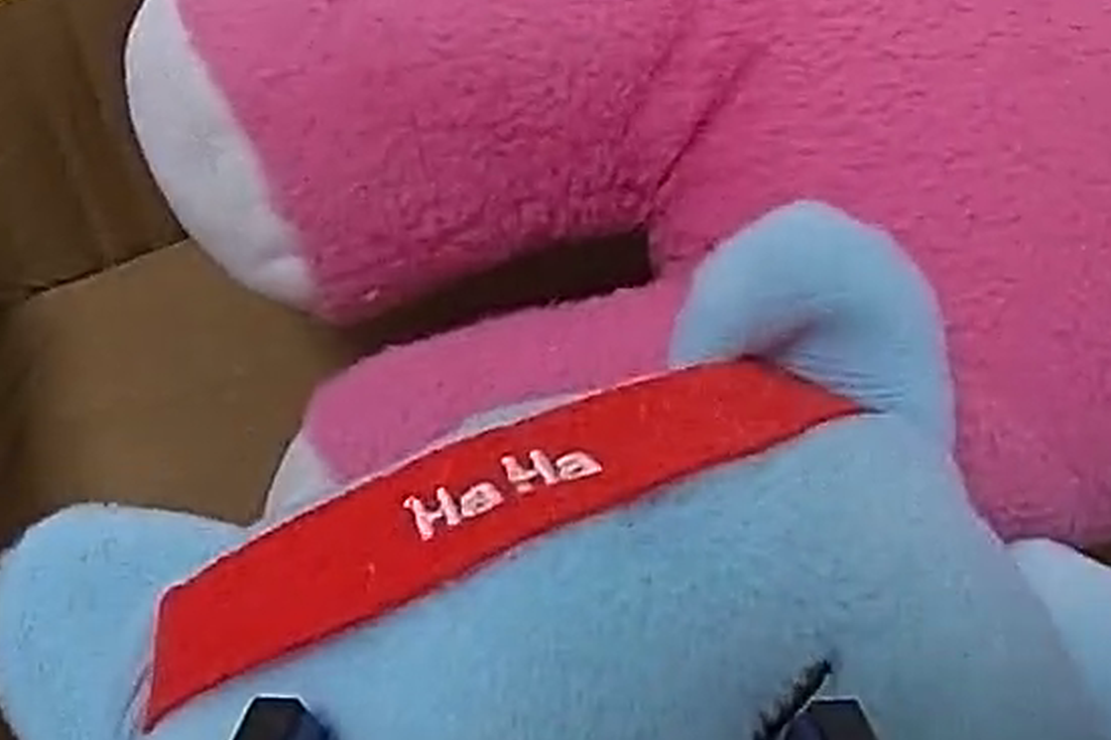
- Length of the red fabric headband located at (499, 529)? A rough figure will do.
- approximately 8 cm
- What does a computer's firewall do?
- Filters network traffic
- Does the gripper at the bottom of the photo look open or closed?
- The gripper looks open, with its two fingers well apart.
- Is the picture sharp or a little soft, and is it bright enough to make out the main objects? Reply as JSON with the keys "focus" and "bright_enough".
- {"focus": "a little soft", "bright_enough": true}
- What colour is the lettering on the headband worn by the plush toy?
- White
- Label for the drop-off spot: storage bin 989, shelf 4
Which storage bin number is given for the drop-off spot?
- 989
